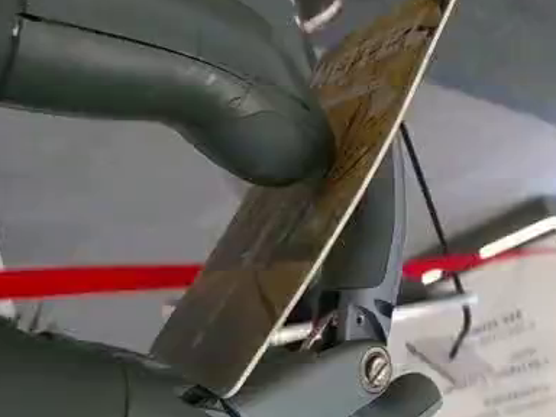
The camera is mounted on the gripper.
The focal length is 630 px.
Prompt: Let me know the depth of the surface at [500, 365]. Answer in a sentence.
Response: The surface at [500, 365] lies at roughly 497.2cm from the camera.

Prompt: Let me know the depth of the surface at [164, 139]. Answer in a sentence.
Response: The surface at [164, 139] lies at roughly 248.6cm from the camera.

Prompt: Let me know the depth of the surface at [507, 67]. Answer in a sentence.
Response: The surface at [507, 67] lies at roughly 269.7cm from the camera.

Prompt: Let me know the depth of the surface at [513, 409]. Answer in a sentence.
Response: The surface at [513, 409] lies at roughly 482.2cm from the camera.

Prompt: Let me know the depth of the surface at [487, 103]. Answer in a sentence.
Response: The surface at [487, 103] lies at roughly 302.2cm from the camera.

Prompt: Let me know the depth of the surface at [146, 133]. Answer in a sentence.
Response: The surface at [146, 133] lies at roughly 240.6cm from the camera.

